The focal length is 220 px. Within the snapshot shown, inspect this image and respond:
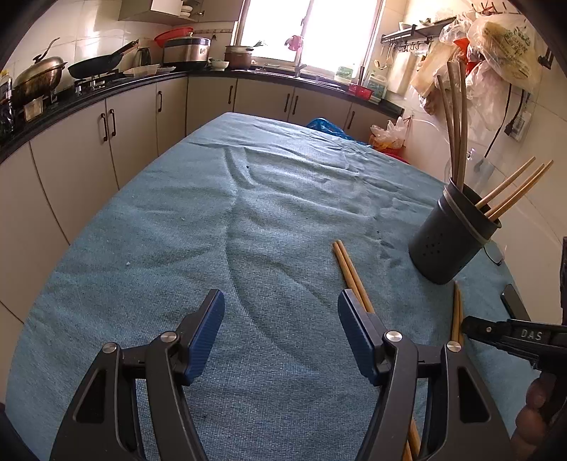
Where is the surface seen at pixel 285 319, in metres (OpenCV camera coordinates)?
(0.002, 0.058, 0.145)

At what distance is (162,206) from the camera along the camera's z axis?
0.633ft

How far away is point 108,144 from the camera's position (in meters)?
0.653

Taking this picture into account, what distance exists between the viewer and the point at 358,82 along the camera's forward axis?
1.378m

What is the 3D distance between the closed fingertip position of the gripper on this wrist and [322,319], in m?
0.044

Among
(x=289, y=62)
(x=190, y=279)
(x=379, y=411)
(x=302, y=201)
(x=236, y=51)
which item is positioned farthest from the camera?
(x=289, y=62)

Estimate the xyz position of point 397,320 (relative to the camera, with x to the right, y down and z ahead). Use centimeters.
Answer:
(9.9, 7.2, 16.0)

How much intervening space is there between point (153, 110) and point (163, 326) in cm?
123.2

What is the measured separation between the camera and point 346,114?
1.181 metres

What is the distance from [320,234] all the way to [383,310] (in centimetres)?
9.6

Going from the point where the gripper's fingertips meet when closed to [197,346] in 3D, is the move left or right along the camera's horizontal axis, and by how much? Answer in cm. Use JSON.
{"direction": "left", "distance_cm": 3.1}

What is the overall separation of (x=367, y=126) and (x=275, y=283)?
140.4cm

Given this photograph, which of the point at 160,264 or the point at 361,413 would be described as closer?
the point at 361,413

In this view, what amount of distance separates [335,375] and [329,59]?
6.739 ft

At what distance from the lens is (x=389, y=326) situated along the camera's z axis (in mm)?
155

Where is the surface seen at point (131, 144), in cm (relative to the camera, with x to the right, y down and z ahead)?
(-74.3, -45.3, 81.4)

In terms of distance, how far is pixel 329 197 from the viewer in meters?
0.270

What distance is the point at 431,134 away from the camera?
0.799 metres

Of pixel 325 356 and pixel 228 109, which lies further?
pixel 228 109

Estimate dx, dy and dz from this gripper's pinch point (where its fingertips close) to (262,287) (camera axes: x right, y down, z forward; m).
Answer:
(-0.015, 0.003, 0.028)

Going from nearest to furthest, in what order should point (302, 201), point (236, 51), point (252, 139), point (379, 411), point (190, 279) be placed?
point (379, 411) → point (190, 279) → point (302, 201) → point (252, 139) → point (236, 51)

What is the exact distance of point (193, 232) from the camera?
180mm

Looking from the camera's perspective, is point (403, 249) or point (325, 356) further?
point (403, 249)

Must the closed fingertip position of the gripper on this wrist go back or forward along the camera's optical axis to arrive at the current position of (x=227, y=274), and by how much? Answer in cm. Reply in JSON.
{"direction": "forward", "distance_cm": 3.0}

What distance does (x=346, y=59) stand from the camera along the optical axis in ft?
4.406

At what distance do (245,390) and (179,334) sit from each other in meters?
0.064

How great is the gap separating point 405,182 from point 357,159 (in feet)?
0.370
